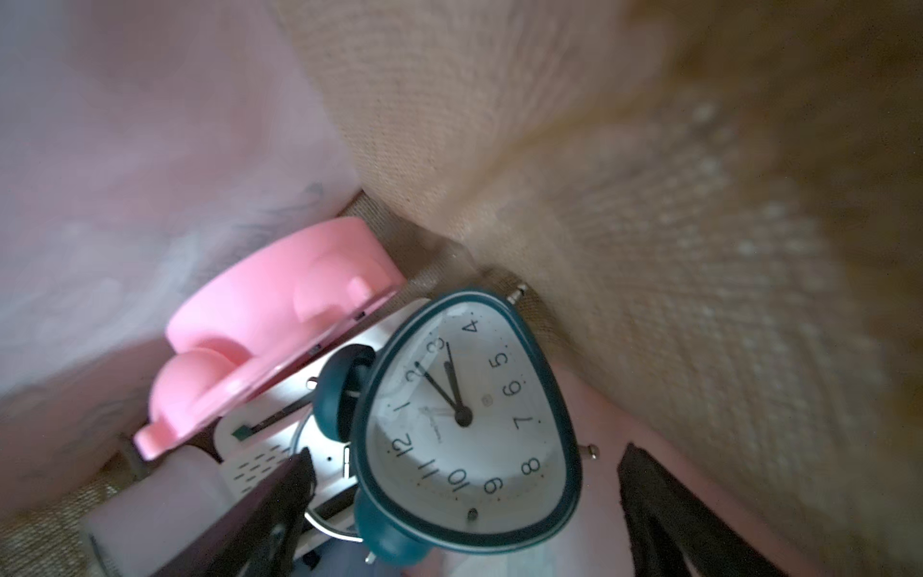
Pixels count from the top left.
Any idea how wide the teal alarm clock at column 447, row 409 is, in millimetres? Use a full sentence.
From the image, the width of the teal alarm clock at column 447, row 409 is estimated at 73 millimetres.

